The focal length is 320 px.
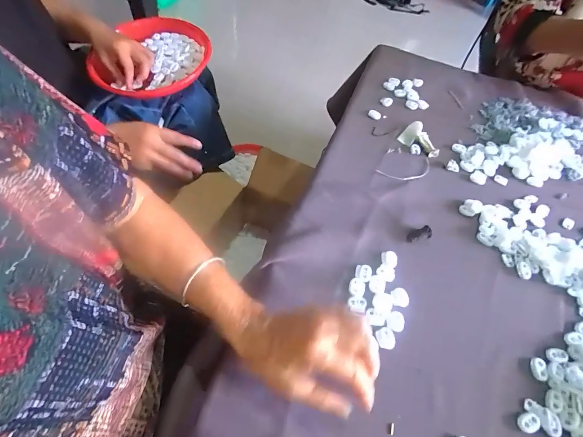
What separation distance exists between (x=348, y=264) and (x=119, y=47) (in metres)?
0.61

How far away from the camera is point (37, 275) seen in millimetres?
200

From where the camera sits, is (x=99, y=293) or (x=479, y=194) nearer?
(x=99, y=293)

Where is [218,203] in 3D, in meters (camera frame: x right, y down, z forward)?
(-0.205, -0.043, 0.893)

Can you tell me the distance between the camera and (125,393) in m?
0.28

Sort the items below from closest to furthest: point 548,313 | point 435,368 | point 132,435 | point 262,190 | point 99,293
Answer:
point 99,293 < point 132,435 < point 435,368 < point 548,313 < point 262,190

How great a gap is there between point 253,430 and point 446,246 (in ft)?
1.04

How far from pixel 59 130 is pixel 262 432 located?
0.30 metres

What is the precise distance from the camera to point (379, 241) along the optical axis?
1.384 ft

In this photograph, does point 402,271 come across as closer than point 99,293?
No

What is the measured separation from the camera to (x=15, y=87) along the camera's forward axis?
7.27 inches

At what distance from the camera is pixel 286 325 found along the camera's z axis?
29.1 cm

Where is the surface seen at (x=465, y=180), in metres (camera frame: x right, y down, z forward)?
(0.271, -0.059, 0.495)

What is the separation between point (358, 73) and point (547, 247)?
50.7cm

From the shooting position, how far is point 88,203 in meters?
0.26

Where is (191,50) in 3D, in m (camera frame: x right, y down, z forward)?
(-0.224, -0.376, 0.713)

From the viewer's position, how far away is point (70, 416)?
22.9cm

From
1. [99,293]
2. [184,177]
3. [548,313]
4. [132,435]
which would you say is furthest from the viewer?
[184,177]

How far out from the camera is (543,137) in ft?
1.75

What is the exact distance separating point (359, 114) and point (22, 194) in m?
0.50

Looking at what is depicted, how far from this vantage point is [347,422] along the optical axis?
12.23 inches

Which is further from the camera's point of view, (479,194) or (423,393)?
(479,194)

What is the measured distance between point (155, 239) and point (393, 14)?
2.21m
